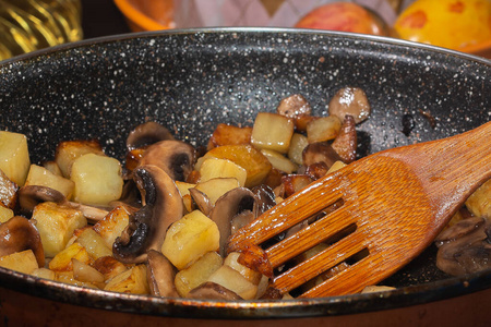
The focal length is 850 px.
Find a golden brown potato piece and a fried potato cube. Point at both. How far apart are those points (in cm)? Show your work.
Golden brown potato piece: at (74, 153), depth ~ 38.5 cm
Fried potato cube: at (244, 161), depth ~ 37.8 cm
Difference across the image ~ 7.7 cm
Depth difference = 38.5 - 37.8 = 0.7 cm
Straight-line distance = sqrt(difference across the image**2 + depth difference**2) = sqrt(7.7**2 + 0.7**2) = 7.7 cm
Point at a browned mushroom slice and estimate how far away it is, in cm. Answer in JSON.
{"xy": [150, 215], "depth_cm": 32.6}
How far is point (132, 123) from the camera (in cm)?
41.1
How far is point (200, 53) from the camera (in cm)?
41.6
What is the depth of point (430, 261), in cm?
35.9
